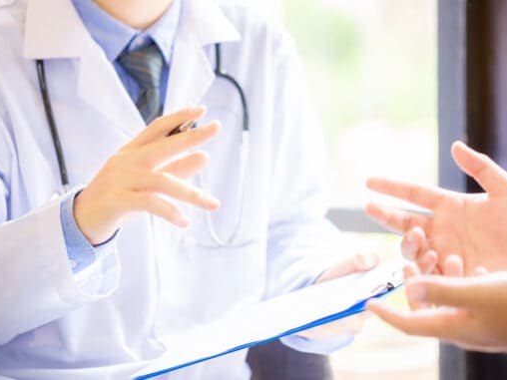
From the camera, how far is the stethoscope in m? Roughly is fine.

1.8

